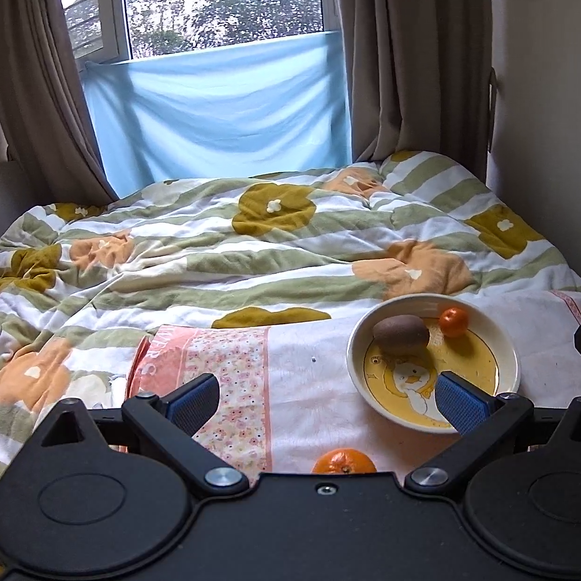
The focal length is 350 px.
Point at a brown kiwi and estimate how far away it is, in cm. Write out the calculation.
Position in the image: (399, 333)
Opposite edges: (373, 338), (426, 328)
Apparent size = √((426 − 373)² + (338 − 328)²) = 54 px
Actual size ≈ 6.3 cm
Depth = focal length × actual size / apparent size = 350 × 6.3 / 54 = 40.8 cm
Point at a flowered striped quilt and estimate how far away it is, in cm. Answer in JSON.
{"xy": [261, 253], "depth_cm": 88.6}
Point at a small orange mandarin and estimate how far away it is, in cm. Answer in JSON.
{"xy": [454, 321], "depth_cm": 40.3}
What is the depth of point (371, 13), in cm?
91.9
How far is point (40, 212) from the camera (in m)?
0.987
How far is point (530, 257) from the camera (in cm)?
79.1
